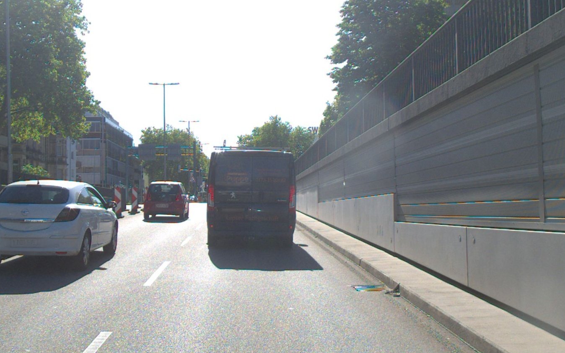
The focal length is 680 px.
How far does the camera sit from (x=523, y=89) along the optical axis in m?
7.11

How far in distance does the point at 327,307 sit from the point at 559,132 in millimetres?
3225

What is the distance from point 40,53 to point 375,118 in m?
39.2

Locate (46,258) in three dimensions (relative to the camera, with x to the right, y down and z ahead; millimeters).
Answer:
(-3516, 1174, 9953)

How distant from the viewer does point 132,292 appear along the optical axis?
29.9ft

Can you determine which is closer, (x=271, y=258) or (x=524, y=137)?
(x=524, y=137)

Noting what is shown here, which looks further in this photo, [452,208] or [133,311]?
[452,208]

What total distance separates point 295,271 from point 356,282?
4.38 ft

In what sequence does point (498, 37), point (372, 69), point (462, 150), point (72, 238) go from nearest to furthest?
point (498, 37) → point (462, 150) → point (72, 238) → point (372, 69)

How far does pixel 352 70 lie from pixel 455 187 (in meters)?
40.7

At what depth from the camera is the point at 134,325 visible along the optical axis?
7059mm

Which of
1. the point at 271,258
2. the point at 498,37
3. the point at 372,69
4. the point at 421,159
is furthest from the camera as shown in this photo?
the point at 372,69

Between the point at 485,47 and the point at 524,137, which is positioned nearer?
the point at 524,137

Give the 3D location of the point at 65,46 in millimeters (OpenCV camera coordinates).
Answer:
(-18801, -10726, 57789)

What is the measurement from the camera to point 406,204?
39.4 ft

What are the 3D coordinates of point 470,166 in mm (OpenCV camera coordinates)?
(2399, -125, 8779)

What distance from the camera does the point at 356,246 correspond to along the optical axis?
47.1 feet

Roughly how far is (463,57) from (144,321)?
5608 mm

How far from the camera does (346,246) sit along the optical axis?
14.5 m

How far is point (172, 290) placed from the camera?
921 centimetres

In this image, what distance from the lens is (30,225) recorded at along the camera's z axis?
391 inches

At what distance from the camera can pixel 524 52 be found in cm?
672

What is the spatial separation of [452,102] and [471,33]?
92 cm
